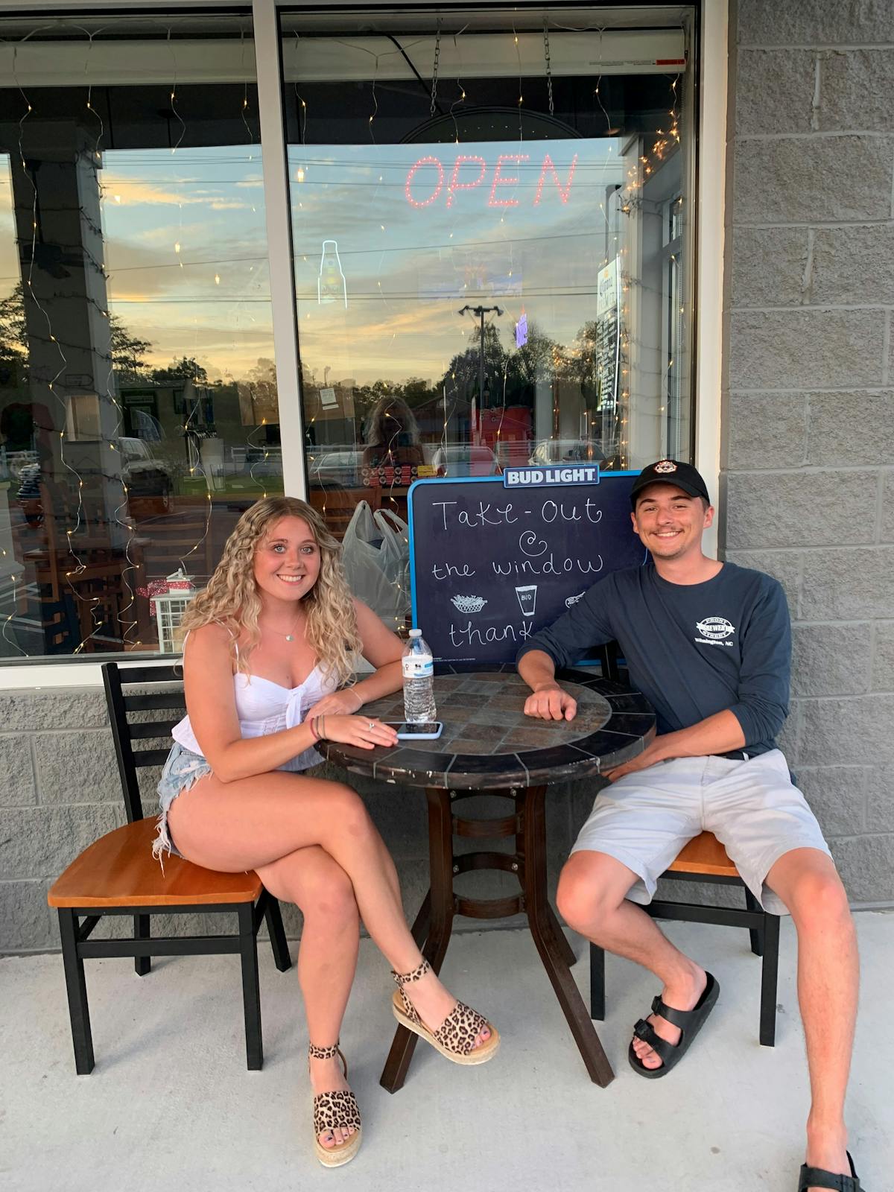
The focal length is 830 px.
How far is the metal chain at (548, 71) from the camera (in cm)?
290.6
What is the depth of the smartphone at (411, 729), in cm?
181.2
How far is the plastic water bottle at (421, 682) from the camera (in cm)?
188.1
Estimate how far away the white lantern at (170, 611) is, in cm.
306.8
